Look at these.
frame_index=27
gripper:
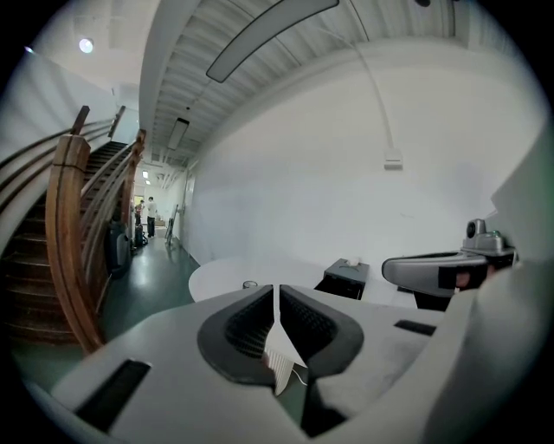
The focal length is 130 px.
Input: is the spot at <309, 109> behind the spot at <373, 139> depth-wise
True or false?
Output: true
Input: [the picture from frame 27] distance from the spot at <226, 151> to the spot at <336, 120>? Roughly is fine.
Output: ~1389 mm
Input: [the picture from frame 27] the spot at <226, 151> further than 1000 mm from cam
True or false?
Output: true
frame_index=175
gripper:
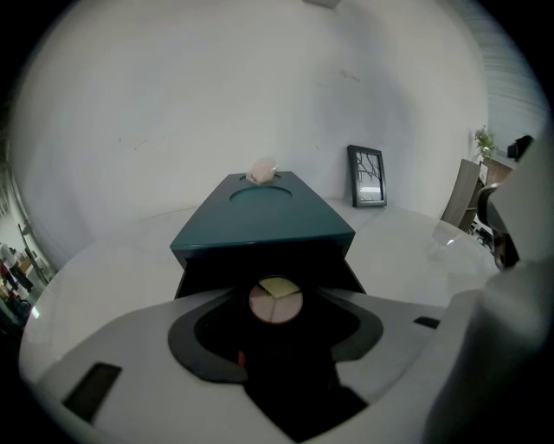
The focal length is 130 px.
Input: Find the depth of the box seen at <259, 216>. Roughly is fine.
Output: About 120 mm from the camera.
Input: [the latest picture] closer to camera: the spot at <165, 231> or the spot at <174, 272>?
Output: The spot at <174, 272>, I think.
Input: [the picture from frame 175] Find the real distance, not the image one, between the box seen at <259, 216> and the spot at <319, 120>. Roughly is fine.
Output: About 272 mm, straight-line.
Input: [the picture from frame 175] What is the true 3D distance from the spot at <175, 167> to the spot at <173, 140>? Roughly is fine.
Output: Around 62 mm.
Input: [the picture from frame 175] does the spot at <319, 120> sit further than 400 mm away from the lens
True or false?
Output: false
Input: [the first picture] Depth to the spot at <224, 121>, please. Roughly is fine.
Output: Around 1795 mm.
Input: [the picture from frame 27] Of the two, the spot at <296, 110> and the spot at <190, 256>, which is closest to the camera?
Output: That's the spot at <296, 110>.
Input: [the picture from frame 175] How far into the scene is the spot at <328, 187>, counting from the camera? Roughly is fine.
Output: Depth: 321 mm.
